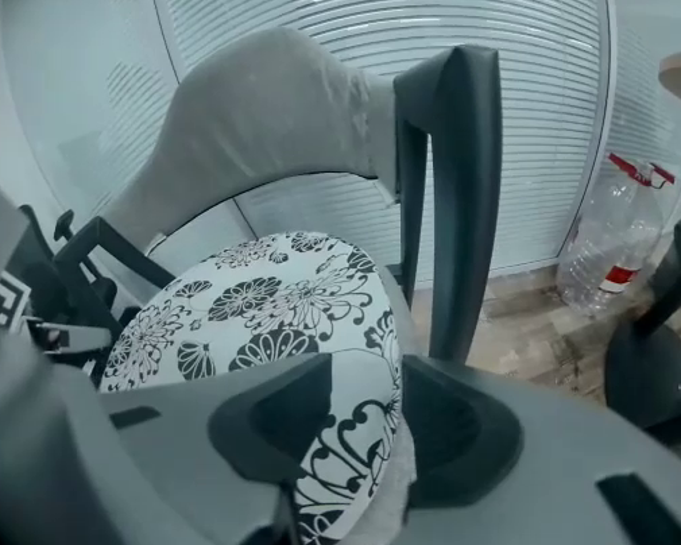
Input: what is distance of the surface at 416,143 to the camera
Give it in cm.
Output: 12.8 cm.
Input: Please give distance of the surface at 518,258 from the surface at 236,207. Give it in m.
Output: 0.984 m.
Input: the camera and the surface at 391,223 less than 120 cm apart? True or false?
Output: True.
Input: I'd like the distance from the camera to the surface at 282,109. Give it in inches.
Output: 10.0 in.
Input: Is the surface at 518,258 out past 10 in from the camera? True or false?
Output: True.
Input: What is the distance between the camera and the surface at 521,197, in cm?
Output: 45.0 cm.
